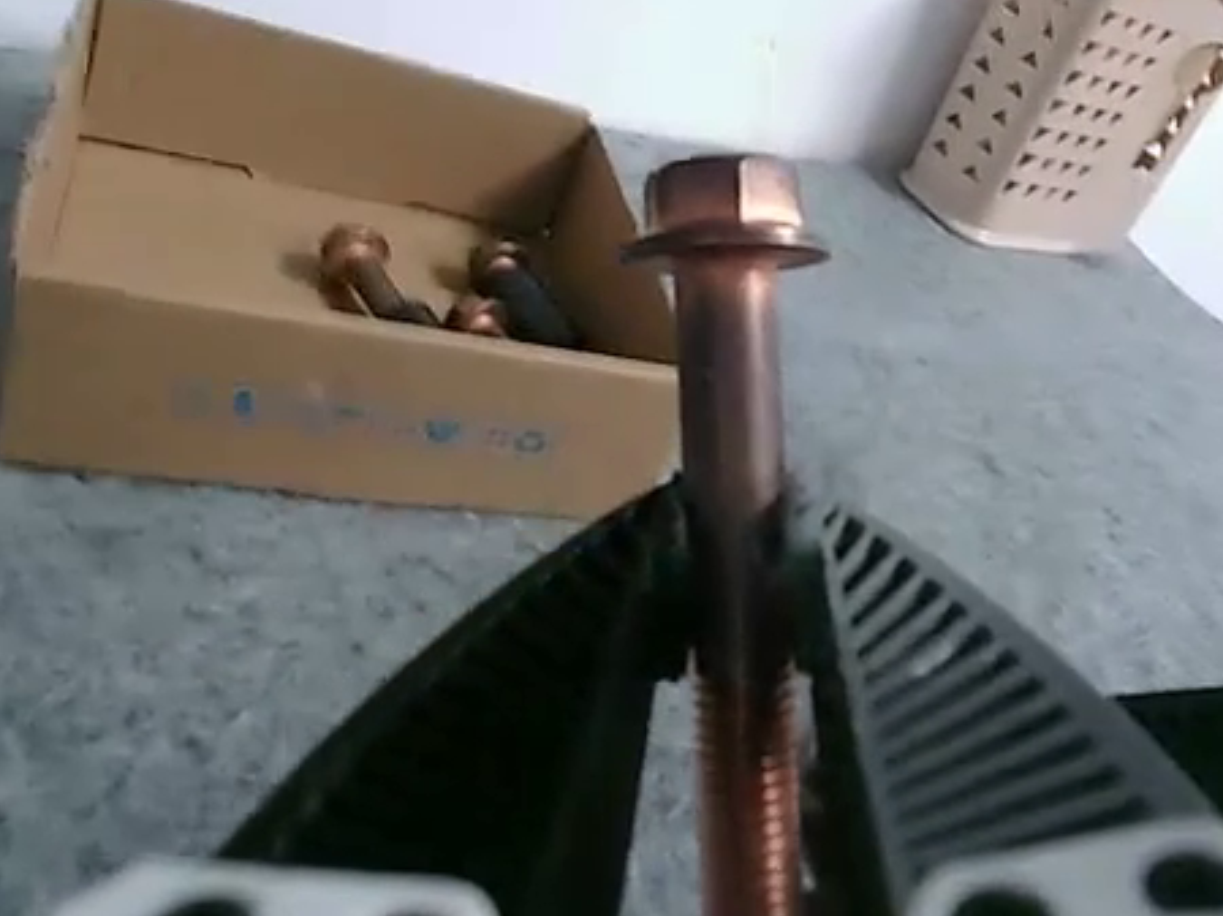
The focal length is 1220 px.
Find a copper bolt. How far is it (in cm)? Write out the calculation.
Location: (729, 577)
Endpoints: (716, 157), (798, 878)
Apparent size = sqrt((798 - 716)**2 + (878 - 157)**2) = 726 px
Real size ~ 7.0 cm
Distance = focal length * real size / apparent size = 1220 * 7.0 / 726 = 11.8 cm
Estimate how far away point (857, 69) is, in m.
0.62
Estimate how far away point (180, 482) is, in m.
0.28
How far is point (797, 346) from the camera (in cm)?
46.1
